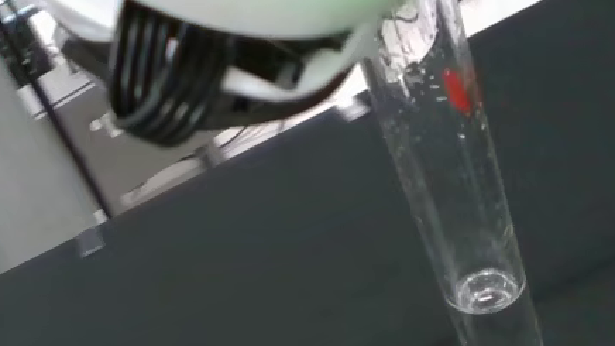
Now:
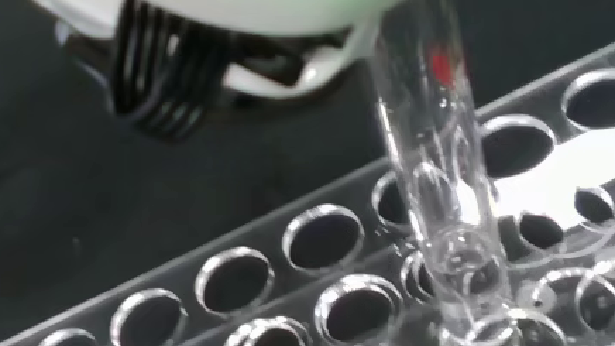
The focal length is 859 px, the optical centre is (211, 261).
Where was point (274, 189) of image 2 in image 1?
out of view
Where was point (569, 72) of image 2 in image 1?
out of view
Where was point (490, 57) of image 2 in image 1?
out of view
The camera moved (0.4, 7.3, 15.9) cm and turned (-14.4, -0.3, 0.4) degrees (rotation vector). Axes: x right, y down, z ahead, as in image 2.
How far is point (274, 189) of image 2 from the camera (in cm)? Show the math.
Match in image 1: out of view, so can't triangulate
Depth by eye ≈ 32.5 cm
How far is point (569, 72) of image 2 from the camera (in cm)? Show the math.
Match in image 1: out of view, so can't triangulate
Depth by eye ≈ 20.5 cm
